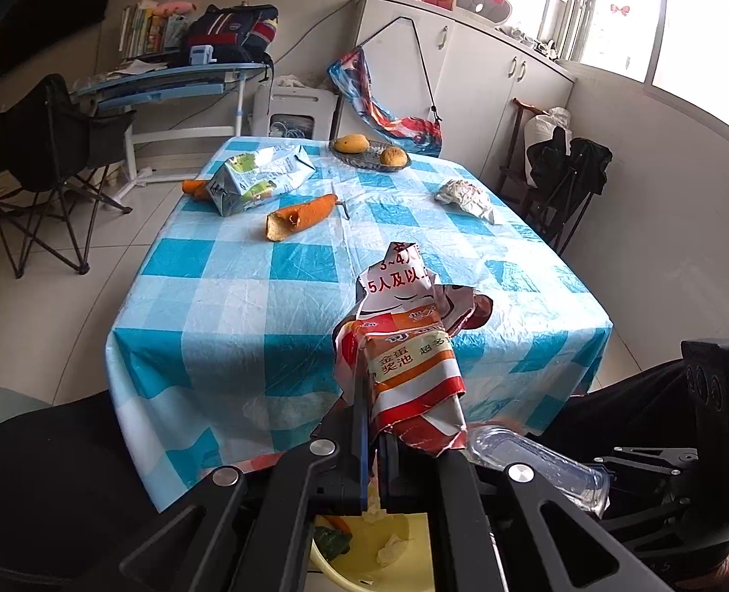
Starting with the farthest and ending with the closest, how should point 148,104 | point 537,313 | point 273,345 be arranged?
point 148,104 > point 537,313 > point 273,345

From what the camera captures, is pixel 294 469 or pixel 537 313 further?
pixel 537 313

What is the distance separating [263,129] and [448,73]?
2.870 ft

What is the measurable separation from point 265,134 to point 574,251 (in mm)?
1577

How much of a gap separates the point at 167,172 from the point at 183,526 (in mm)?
1746

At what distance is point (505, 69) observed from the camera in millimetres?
1104

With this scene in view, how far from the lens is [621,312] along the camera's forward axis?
1.048 meters

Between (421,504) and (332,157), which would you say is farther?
(332,157)

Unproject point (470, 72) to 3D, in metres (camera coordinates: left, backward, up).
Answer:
(-0.491, -1.117, 1.053)

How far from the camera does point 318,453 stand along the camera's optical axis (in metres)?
0.072

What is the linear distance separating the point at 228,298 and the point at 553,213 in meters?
1.456

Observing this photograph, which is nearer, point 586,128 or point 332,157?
point 332,157

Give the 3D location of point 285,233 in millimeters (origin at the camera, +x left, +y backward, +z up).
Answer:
(74, -280, 58)

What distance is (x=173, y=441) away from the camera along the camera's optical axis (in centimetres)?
19.3

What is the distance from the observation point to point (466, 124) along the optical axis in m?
1.308

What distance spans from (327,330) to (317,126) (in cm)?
129.1

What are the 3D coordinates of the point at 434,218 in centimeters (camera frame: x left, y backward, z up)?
(-8.9, -38.1, 9.9)

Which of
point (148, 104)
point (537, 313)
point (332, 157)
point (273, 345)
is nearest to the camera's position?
point (273, 345)

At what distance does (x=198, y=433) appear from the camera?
21.3 centimetres

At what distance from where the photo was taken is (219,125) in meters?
1.242

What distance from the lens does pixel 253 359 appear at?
185 millimetres

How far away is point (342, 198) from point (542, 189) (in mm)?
1161

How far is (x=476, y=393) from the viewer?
28.5 cm
